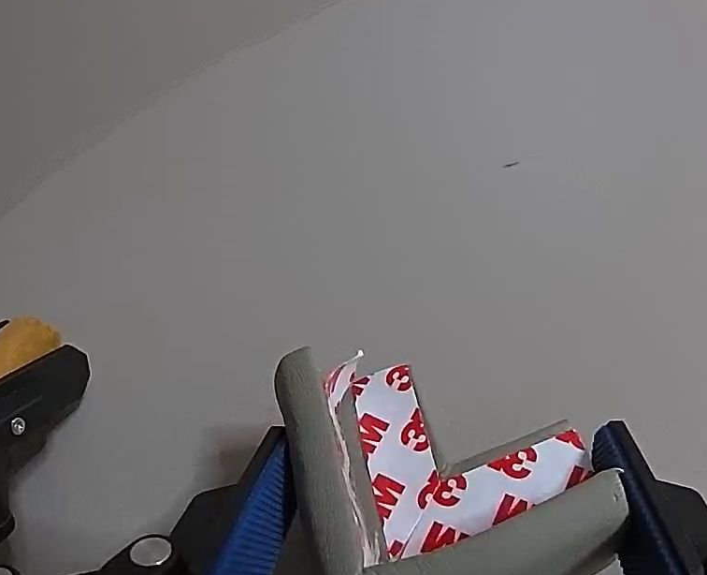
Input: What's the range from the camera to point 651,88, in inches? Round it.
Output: 8 in.
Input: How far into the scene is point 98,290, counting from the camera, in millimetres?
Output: 222 mm.
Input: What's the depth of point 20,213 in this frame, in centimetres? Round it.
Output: 29 cm.
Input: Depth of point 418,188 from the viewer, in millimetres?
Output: 200 mm.
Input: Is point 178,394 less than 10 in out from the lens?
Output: Yes.
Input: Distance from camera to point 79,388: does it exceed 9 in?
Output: No.
